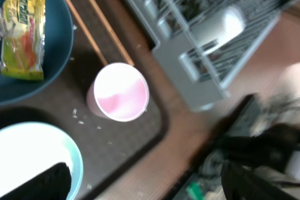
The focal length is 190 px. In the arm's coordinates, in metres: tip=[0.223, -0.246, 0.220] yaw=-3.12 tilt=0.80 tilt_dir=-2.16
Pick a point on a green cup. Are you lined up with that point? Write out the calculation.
Green cup: at (13, 157)
Where the gripper would land if it went straight down: (72, 150)
Error right in the picture: about -0.066 m
Error up in the picture: about -0.010 m
Picture right, in the arm's axes = (cos(yaw), sin(yaw)) = (cos(-3.12), sin(-3.12)) = (-1.000, -0.022)
Picture up, in the arm's axes = (-sin(yaw), cos(yaw)) = (0.022, -1.000)
Move = error right * picture right + error up * picture up = -0.066 * (-1.000, -0.022) + (-0.010) * (0.022, -1.000) = (0.066, 0.011) m
New position = tip + move = (0.223, -0.246) + (0.066, 0.011) = (0.289, -0.235) m
Length of the move = sqrt(0.066^2 + 0.011^2) = 0.067 m
Lined up (within 0.02 m)? 0.067 >= 0.02, so no
